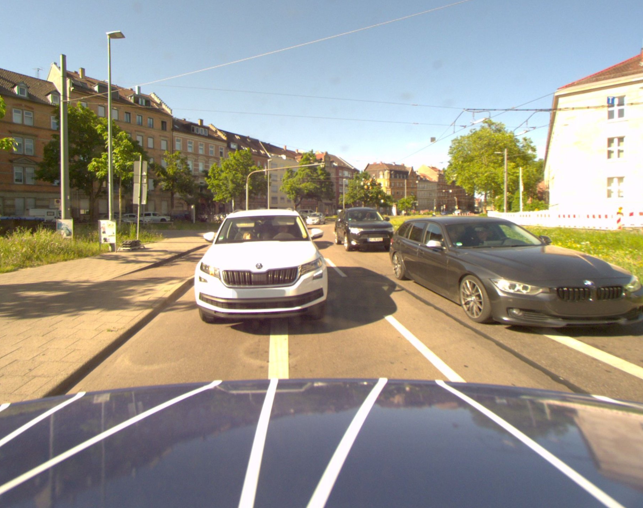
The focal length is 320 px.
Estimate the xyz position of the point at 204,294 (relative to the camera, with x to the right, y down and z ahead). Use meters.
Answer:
(-1.48, 0.50, 3.93)

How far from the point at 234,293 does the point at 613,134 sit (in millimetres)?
39960

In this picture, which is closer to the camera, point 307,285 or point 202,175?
point 307,285

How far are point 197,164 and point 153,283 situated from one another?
55.4 metres

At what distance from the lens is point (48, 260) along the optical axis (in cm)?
880

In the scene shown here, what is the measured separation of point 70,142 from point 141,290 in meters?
27.3

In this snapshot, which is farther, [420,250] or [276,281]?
[420,250]

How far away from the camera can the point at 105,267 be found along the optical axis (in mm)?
8910

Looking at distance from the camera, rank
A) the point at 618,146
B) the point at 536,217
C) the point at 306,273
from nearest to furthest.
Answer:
1. the point at 306,273
2. the point at 536,217
3. the point at 618,146

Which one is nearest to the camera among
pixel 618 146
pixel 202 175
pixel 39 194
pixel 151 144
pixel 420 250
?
pixel 420 250

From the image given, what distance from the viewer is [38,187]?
35.1 m

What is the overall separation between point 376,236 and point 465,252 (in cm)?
524

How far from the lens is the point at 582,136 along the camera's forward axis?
3255cm

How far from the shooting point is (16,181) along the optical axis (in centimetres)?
3325

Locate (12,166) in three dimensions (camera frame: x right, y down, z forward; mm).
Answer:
(-36941, -10224, 32563)

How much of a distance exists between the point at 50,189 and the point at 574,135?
5843 cm

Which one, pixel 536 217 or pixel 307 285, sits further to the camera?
pixel 536 217

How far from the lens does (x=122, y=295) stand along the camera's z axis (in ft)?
20.3

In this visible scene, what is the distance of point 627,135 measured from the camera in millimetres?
31181

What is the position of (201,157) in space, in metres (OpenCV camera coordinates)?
(-22.87, -18.19, 56.67)

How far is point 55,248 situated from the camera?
9421 mm

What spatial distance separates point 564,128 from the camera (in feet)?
108

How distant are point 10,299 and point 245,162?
138 ft
